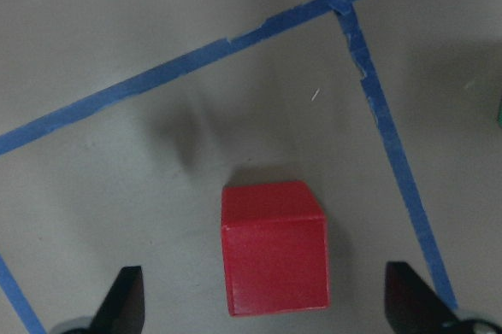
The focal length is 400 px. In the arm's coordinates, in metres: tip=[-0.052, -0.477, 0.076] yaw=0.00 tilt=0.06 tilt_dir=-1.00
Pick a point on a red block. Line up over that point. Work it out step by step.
Red block: pixel (273, 222)
Going straight down, the gripper lands at: (255, 244)
Error right in the picture ≈ 0.009 m
Error up in the picture ≈ 0.010 m
Picture right, in the arm's axes = (cos(yaw), sin(yaw)) = (cos(0.00), sin(0.00)) = (1.000, 0.000)
Picture up, in the arm's axes = (-sin(yaw), cos(yaw)) = (0.000, 1.000)
Move = error right × picture right + error up × picture up = 0.009 × (1.000, 0.000) + 0.010 × (0.000, 1.000) = (0.009, 0.010) m
Goal = tip + move = (-0.052, -0.477) + (0.009, 0.010) = (-0.043, -0.467) m
Length of the move = √(0.009² + 0.010²) = 0.013 m
Lined up before the move (within 0.02 m)? 0.013 < 0.02, so yes
